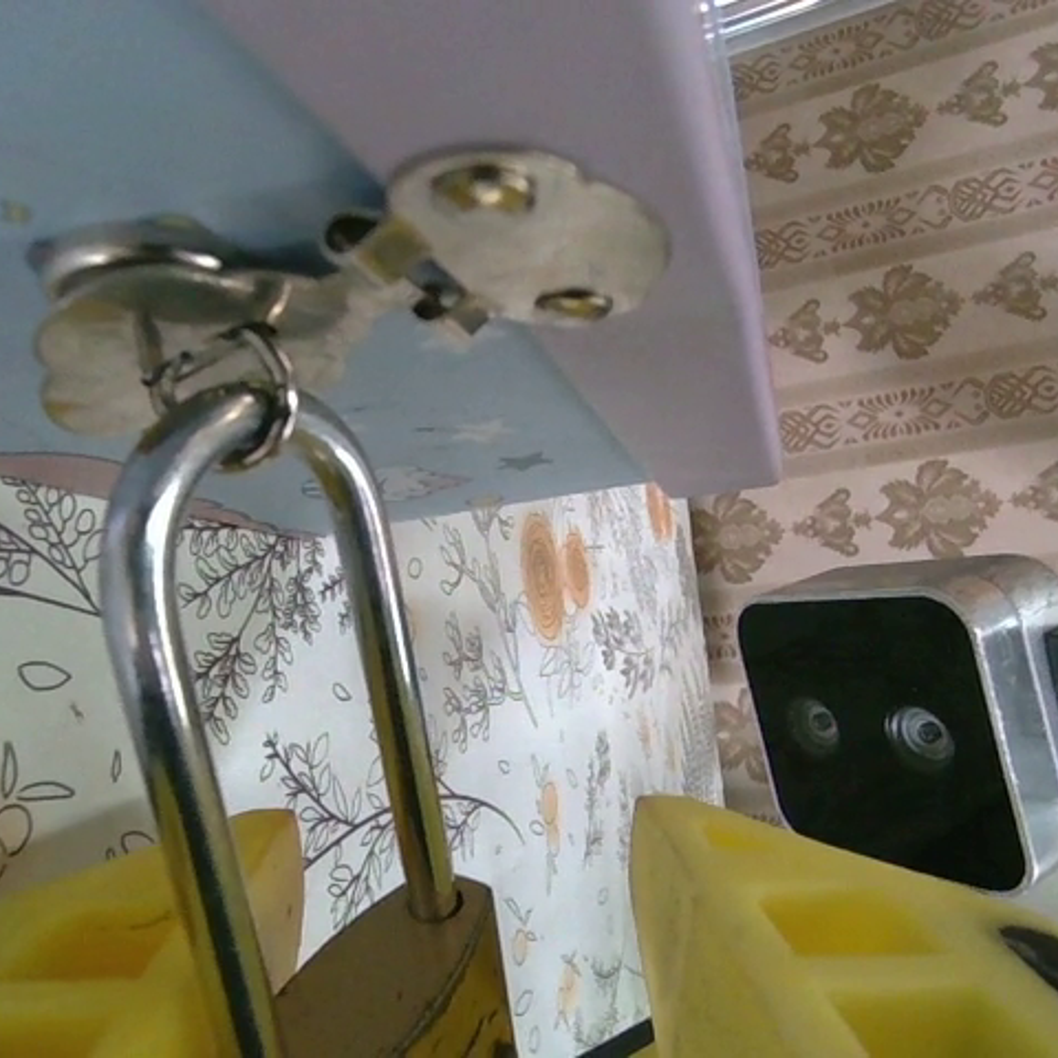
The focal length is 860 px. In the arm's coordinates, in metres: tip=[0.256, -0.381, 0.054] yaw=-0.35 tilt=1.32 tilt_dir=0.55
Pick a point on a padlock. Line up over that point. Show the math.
Padlock: pixel (400, 992)
Where the gripper would land: (188, 854)
Error right in the picture ≈ -0.014 m (as if seen from straight overhead; perspective puts the point's pixel right of the landing spot)
Error up in the picture ≈ -0.014 m
Picture right, in the arm's axes = (cos(yaw), sin(yaw)) = (cos(-0.35), sin(-0.35)) = (0.939, -0.343)
Picture up, in the arm's axes = (-sin(yaw), cos(yaw)) = (0.343, 0.939)
Move = error right × picture right + error up × picture up = -0.014 × (0.939, -0.343) + (-0.014) × (0.343, 0.939) = (-0.018, -0.008) m
Goal = tip + move = (0.256, -0.381) + (-0.018, -0.008) = (0.238, -0.389) m
Length of the move = √((-0.018)² + (-0.008)²) = 0.01970 m
Lined up before moving (within 0.02 m)? 0.01970 < 0.02, so yes
